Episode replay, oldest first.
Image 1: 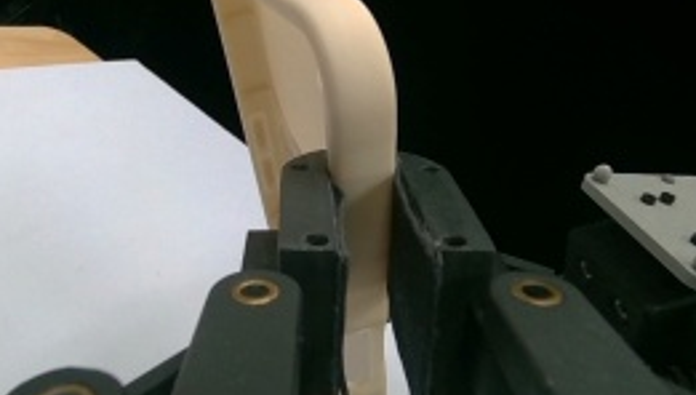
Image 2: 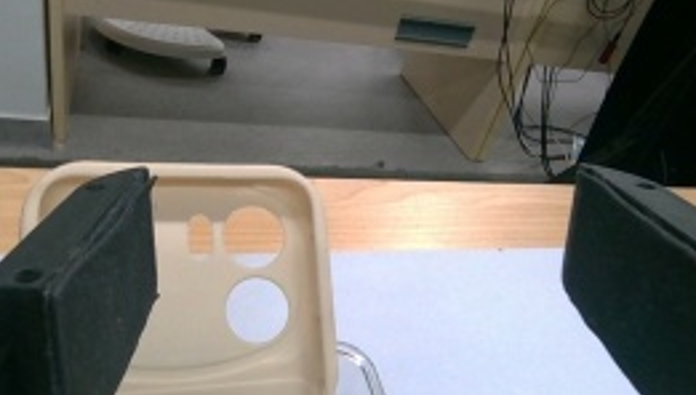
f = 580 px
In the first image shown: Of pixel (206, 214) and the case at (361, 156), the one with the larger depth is pixel (206, 214).
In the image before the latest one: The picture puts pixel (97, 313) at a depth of 0.29 m.
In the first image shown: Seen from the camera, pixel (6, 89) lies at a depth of 0.40 m.
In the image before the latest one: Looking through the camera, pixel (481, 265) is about 0.08 m away.
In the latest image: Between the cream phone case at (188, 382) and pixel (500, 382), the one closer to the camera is the cream phone case at (188, 382).
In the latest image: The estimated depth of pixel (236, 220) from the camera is 0.17 m.
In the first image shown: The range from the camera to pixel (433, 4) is 1.12 m.
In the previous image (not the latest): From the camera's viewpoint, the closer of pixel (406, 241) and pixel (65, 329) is pixel (406, 241).
